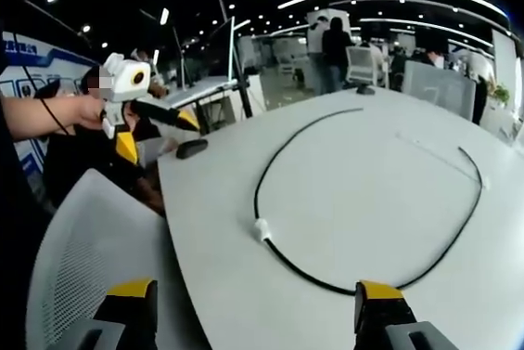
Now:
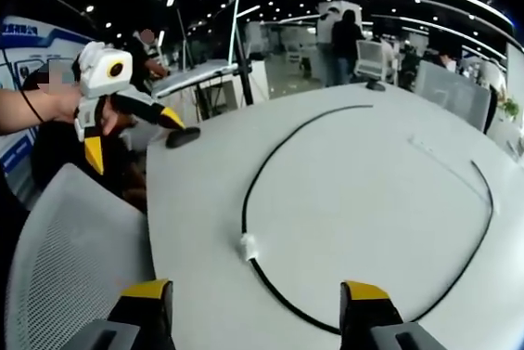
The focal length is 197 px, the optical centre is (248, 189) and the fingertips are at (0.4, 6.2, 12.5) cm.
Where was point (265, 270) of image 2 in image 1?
[278, 247]
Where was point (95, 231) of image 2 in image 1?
[120, 231]
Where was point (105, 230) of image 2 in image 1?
[128, 230]
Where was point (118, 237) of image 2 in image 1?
[140, 238]
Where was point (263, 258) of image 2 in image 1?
[277, 239]
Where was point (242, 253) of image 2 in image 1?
[257, 235]
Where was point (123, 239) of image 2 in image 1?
[145, 241]
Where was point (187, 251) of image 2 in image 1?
[207, 240]
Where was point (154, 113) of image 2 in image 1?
[171, 117]
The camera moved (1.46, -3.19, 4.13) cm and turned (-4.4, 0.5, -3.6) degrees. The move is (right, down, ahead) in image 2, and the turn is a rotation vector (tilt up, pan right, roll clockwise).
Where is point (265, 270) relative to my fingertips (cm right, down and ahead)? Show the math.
Same point in image 1: (278, 247)
Lens distortion: small
Without the rotation = (278, 247) rotated by (4.4, -0.5, 3.6) degrees = (273, 233)
Disparity in y = 233 - 270 = -37 px
Pixels from centre = 233 - 189 = 44 px
Depth = (focal length * move down - pixels from centre * move ahead) / disparity = (197 * (-3.19) - 44 * 4.13) / (-37) = (-628.43 - 181.72) / (-37) = -810.15 / (-37) = 21.9 cm
Right of the camera ≈ 2.0 cm
Down from the camera ≈ 9.7 cm
Offset = (right, down, depth) - fingertips = (2.0, 9.7, 21.9) - (0.4, 6.2, 12.5) = (1.6, 3.5, 9.4) cm
Is that point where the fingertips would close? no
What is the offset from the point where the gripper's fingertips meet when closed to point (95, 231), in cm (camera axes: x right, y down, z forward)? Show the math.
Same point in image 1: (120, 231)
Lens distortion: too large to triangulate
Estimated depth ≈ 22.6 cm
Right of the camera ≈ -23.1 cm
Down from the camera ≈ 6.4 cm
Offset = (right, down, depth) - fingertips = (-23.1, 6.4, 22.6) - (0.4, 6.2, 12.5) = (-23.5, 0.2, 10.1) cm
Is that point where the fingertips would close? no
